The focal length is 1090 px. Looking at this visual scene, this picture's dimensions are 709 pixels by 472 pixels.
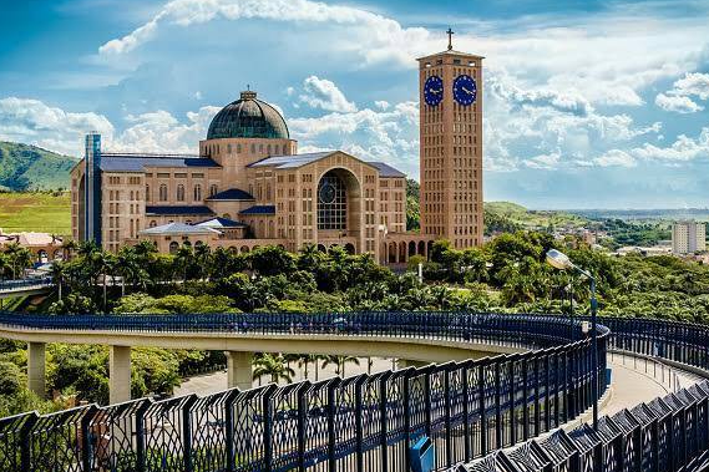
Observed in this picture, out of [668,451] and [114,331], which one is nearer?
[668,451]

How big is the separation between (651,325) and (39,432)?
36.5m

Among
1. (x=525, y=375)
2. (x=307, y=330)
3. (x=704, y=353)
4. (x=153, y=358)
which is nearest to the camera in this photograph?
(x=525, y=375)

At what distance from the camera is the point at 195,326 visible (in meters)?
64.6

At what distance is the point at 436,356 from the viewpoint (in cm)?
5370

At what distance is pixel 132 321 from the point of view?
6823 centimetres

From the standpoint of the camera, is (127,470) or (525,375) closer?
(127,470)

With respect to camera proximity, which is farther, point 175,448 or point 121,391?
point 121,391

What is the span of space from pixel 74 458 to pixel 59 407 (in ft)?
116

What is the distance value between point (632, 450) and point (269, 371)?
50150 mm

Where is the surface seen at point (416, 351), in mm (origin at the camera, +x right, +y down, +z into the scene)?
(3116, 5797, 54588)

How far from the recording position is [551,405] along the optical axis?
3467 cm

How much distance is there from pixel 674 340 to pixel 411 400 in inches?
947

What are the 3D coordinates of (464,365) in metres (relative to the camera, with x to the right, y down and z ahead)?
(2.89, 3.41, 28.73)

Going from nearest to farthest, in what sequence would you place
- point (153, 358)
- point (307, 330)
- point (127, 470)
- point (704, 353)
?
point (127, 470)
point (704, 353)
point (307, 330)
point (153, 358)

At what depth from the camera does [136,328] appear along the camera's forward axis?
67.7 metres

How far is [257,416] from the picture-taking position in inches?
936

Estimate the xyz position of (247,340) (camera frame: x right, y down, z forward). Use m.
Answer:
(-6.04, 5.90, 61.64)

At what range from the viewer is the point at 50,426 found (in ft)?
66.1

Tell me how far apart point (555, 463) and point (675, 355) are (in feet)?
102

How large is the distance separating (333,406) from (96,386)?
163 ft

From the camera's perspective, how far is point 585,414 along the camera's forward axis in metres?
35.9

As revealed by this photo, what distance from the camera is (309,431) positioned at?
24730 mm
